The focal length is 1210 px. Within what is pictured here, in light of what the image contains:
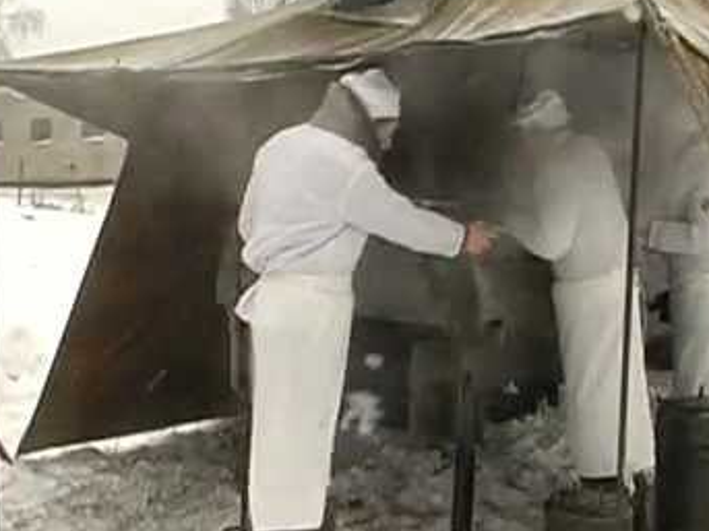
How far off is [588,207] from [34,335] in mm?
5184

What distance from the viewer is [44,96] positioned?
205 inches

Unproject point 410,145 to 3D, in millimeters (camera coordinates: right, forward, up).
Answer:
(261, 5625, 557)

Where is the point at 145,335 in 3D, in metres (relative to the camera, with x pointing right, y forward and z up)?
(-1.06, 6.20, -0.36)

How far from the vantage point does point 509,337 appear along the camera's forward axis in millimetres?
5175

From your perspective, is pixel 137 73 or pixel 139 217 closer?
pixel 137 73

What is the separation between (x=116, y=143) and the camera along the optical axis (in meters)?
24.1

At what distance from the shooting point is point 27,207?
1589 cm

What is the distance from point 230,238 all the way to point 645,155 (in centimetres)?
192

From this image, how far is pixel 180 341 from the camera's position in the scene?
6.39 m

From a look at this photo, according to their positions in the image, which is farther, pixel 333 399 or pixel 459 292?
pixel 459 292

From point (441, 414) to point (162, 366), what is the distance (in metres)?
1.62

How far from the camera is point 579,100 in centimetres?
490

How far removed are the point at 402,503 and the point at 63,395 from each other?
6.03ft

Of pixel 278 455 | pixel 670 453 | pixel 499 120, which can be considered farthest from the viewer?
pixel 499 120

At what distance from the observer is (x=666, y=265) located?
5340mm

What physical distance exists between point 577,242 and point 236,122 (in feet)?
6.66

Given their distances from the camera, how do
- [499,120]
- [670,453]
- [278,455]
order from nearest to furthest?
1. [278,455]
2. [670,453]
3. [499,120]

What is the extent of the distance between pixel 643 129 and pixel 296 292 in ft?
6.36

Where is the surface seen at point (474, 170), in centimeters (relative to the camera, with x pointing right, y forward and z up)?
(54, 544, 43)

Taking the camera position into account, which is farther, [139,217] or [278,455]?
[139,217]

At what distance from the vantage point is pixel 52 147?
81.5ft

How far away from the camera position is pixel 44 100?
17.3 ft
